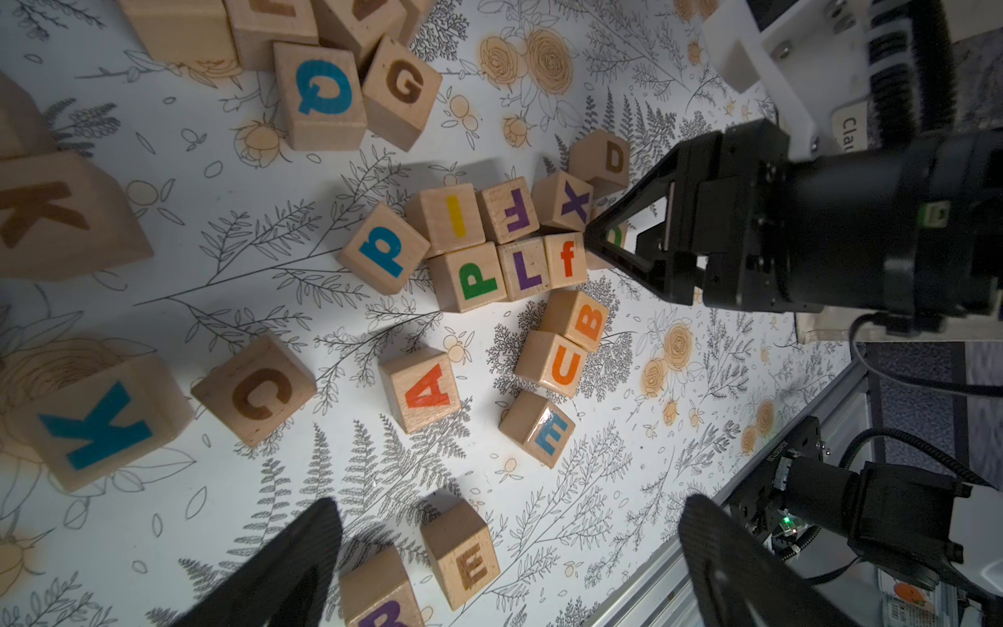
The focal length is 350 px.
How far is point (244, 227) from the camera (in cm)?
15.7
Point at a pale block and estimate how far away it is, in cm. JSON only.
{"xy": [457, 534], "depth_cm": 18.8}
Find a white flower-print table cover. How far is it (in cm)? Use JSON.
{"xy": [698, 380], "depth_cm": 33.3}
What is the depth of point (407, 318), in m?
0.194
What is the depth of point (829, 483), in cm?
36.3
